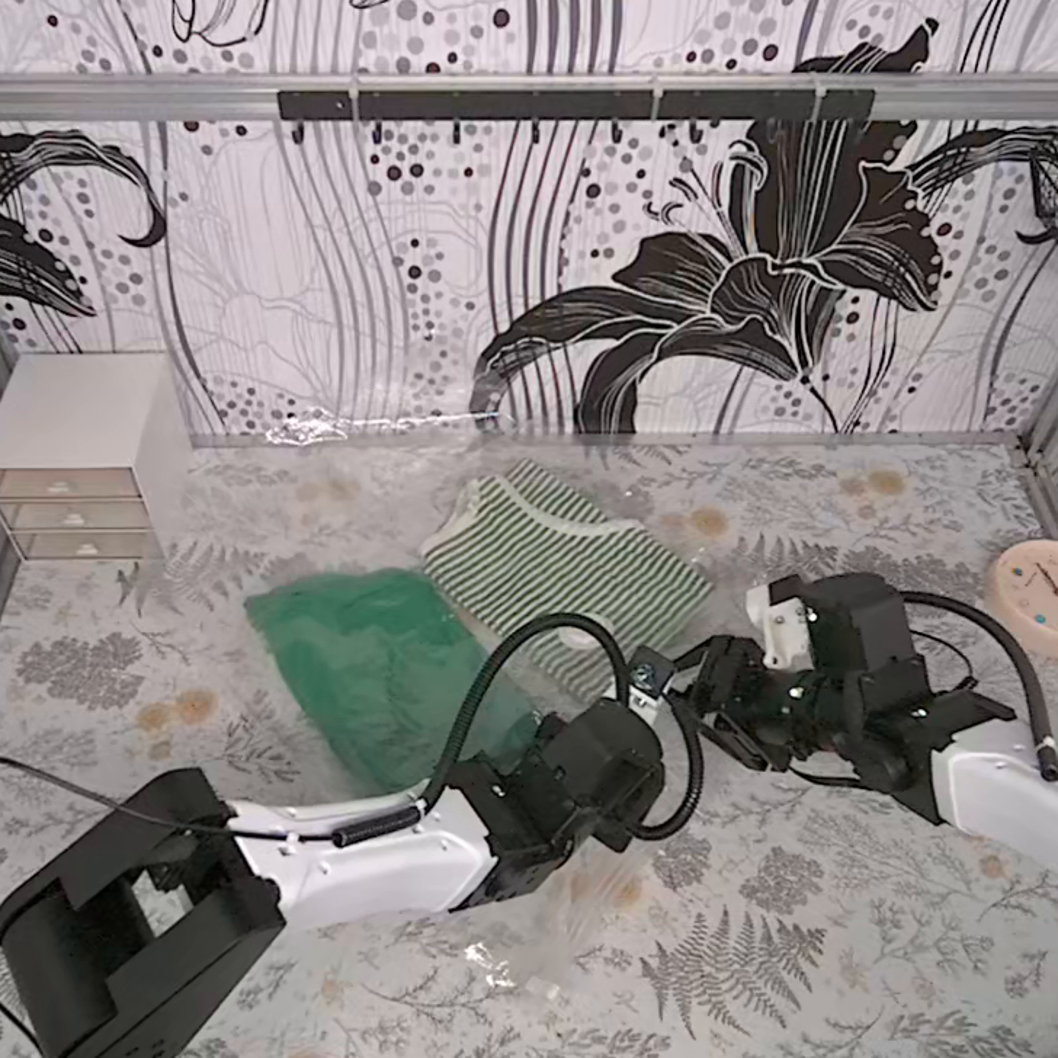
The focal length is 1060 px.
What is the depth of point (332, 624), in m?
1.035
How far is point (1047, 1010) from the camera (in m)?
0.836
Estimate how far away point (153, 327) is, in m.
1.152
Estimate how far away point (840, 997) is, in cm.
84.2
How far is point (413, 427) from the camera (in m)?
1.259
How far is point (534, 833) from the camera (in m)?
0.664
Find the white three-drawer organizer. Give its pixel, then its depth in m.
(82, 455), 1.025 m
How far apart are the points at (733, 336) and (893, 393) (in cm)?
22.2
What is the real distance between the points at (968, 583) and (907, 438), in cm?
23.7
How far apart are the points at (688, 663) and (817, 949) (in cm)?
26.1
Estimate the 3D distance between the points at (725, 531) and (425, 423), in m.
0.370
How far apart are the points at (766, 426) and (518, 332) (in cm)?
32.9
